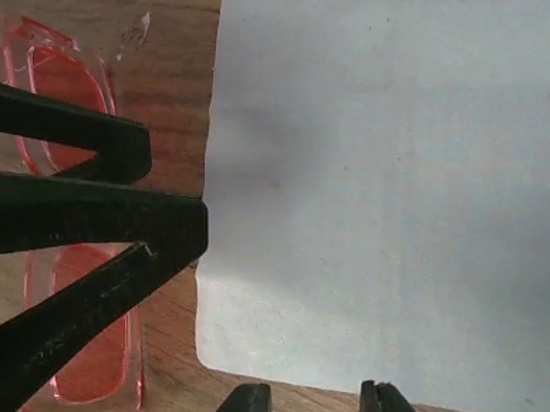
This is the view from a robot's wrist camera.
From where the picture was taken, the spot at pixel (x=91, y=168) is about 16 cm away.
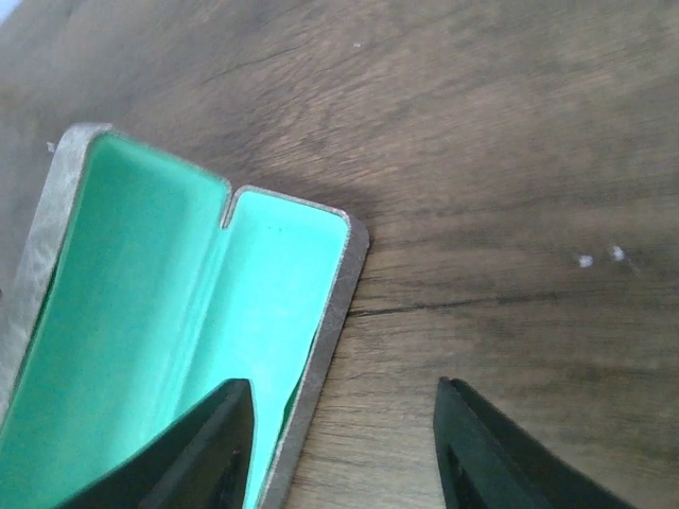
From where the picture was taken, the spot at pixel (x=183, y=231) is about 17 cm away.
